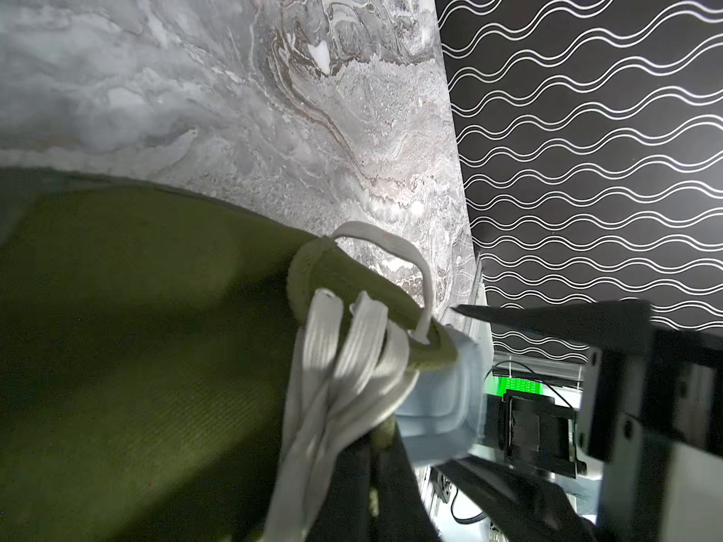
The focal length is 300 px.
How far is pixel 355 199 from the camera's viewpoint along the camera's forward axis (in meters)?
0.218

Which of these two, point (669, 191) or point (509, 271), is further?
point (509, 271)

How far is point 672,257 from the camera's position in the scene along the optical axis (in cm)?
47.8

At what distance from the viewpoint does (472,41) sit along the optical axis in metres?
0.423

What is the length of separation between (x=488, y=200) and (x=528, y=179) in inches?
2.96

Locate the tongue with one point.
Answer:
(348, 282)

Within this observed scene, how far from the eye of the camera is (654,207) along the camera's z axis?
1.476ft

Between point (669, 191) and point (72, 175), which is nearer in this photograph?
point (72, 175)

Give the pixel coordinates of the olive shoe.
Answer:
(114, 352)

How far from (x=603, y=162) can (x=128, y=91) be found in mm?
577

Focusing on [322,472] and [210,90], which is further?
[210,90]

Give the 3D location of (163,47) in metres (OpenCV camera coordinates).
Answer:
(-0.072, -0.077, 0.112)

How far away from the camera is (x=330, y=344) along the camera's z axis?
85 millimetres

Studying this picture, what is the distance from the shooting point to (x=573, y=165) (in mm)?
464

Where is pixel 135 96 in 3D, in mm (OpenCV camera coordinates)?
(-77, -56, 105)

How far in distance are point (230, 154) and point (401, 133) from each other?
19.1cm

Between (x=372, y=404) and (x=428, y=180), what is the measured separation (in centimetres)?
30.7

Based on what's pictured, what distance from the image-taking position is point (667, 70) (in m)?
0.359

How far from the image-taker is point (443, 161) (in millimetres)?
400
